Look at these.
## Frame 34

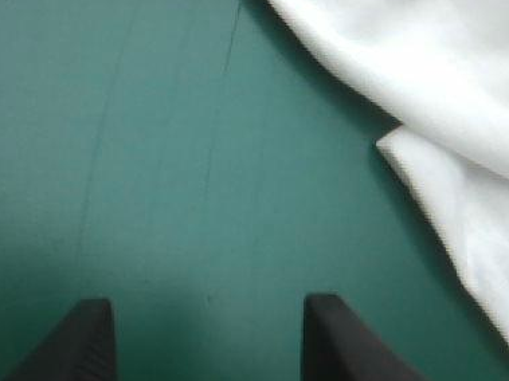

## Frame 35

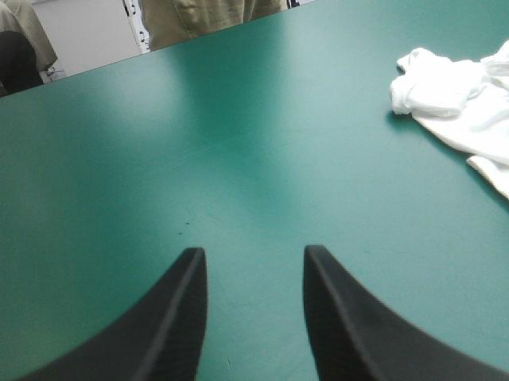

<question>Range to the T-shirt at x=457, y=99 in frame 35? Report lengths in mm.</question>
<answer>462 mm</answer>
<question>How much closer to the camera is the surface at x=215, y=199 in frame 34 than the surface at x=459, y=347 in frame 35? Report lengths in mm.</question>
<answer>95 mm</answer>
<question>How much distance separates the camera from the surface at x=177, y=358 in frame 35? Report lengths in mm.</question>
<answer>81 mm</answer>
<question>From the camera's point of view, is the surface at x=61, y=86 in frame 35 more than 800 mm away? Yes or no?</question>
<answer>no</answer>
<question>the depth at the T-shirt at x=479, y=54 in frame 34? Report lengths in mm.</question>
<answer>216 mm</answer>
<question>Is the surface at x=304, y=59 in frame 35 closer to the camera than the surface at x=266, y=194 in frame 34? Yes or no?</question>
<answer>no</answer>
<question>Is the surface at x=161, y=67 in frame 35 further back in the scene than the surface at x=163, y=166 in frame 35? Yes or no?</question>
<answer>yes</answer>
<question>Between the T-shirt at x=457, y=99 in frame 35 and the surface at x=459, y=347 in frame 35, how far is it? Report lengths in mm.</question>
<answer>289 mm</answer>
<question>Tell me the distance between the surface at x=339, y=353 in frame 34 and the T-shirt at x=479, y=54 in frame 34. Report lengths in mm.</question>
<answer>150 mm</answer>
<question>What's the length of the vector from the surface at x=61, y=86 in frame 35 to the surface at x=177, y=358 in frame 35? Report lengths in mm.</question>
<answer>689 mm</answer>
